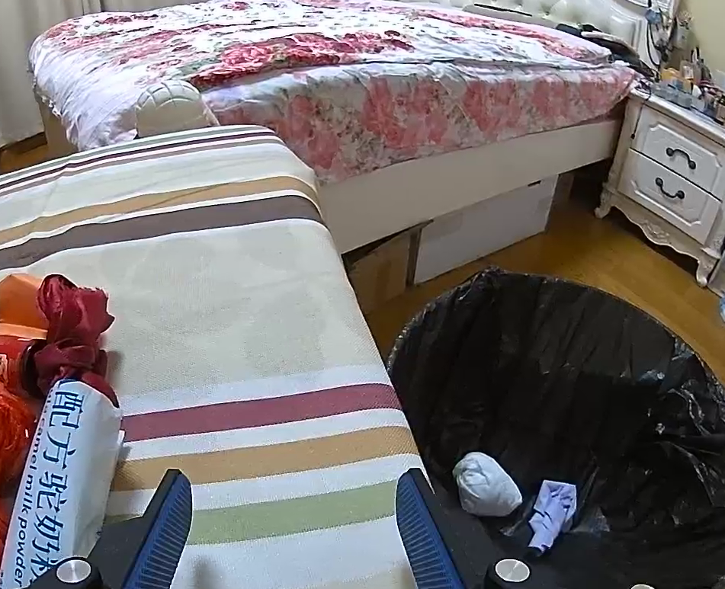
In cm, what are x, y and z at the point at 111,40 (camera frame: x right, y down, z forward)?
(-67.9, -77.5, 108.1)

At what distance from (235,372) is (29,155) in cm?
276.1

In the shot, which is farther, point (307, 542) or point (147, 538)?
point (307, 542)

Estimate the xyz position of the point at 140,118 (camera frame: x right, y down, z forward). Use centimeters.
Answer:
(-26.3, -22.9, 51.0)

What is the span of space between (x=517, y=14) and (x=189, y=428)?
2.109 m

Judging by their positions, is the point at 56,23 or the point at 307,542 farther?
the point at 56,23

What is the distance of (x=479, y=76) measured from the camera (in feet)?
2.996

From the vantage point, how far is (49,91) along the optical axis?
0.921m

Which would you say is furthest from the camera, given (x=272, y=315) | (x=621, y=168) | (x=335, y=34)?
(x=621, y=168)

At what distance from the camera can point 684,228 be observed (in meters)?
1.418

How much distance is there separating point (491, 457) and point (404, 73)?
2.243ft

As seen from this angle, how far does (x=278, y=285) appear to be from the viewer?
215mm

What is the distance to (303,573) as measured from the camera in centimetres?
11.5

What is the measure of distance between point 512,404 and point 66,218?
361mm

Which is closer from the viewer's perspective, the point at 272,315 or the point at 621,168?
the point at 272,315

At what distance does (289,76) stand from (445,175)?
1.489 ft

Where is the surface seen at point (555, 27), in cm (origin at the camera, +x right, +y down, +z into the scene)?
(82.5, -112.1, 160.8)

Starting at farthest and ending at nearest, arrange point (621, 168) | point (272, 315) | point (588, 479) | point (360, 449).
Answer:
1. point (621, 168)
2. point (588, 479)
3. point (272, 315)
4. point (360, 449)

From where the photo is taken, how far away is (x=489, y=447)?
36.8 cm

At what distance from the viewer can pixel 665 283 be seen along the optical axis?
4.643ft

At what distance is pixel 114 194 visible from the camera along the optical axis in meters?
0.287

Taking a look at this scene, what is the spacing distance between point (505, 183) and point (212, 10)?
61.14 inches

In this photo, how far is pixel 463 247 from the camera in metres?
1.294
